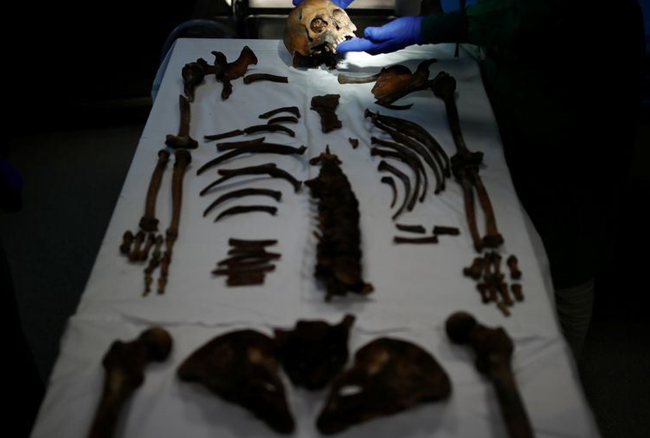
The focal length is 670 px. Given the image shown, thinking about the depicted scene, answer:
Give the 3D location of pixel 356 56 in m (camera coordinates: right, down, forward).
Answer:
(0.21, -1.08, 4.43)

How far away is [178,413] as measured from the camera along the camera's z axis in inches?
87.2

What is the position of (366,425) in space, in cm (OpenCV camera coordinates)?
(14, 68, 217)

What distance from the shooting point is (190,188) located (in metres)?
3.24

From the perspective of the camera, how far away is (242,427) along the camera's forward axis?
2.16 meters

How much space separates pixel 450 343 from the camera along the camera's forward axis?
245 cm

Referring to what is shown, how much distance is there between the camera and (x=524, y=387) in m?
2.29

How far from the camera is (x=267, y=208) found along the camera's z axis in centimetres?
308

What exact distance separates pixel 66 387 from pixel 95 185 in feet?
12.2

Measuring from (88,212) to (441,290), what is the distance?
3650mm

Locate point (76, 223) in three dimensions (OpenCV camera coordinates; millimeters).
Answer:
(-1982, 35, 5295)

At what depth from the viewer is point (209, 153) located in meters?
3.49

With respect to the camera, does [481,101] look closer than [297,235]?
No

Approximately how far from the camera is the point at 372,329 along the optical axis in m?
2.49

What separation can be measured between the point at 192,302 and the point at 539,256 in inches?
58.6

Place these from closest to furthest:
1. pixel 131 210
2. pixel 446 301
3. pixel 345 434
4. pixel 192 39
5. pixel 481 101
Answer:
pixel 345 434 < pixel 446 301 < pixel 131 210 < pixel 481 101 < pixel 192 39

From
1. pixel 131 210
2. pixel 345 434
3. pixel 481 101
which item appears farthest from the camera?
pixel 481 101

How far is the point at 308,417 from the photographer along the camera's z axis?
7.16 ft

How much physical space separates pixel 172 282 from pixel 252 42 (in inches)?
94.8

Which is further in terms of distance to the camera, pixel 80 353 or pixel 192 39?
pixel 192 39

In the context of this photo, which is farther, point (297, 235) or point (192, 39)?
point (192, 39)

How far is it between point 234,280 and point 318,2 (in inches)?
87.2

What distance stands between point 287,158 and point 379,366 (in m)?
1.48
